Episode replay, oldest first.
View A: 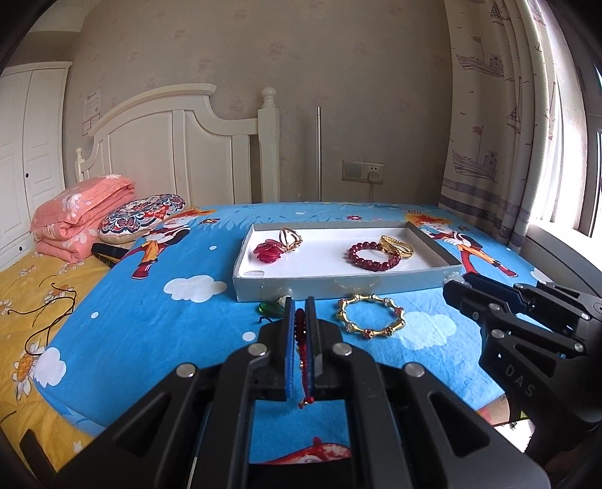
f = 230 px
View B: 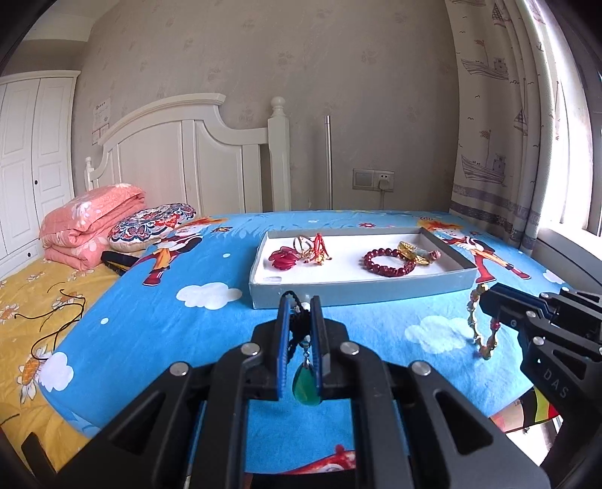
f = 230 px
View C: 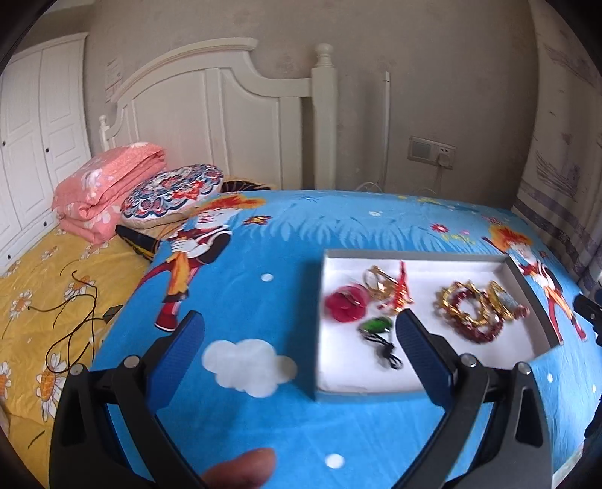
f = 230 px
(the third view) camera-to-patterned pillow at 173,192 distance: 57.8 centimeters.
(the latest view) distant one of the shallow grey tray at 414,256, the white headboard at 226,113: The white headboard.
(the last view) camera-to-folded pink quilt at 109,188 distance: 67.6 centimeters.
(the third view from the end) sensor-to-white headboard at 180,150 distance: 91.5 centimeters.
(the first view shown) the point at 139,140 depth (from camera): 91.0 centimeters.
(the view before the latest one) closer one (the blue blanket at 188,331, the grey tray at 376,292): The blue blanket.
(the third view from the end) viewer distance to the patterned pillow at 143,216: 63.3 centimeters.
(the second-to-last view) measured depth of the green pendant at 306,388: 9.0 centimeters.
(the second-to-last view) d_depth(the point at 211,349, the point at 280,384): 12.8 centimeters.
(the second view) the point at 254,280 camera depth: 24.4 centimeters.
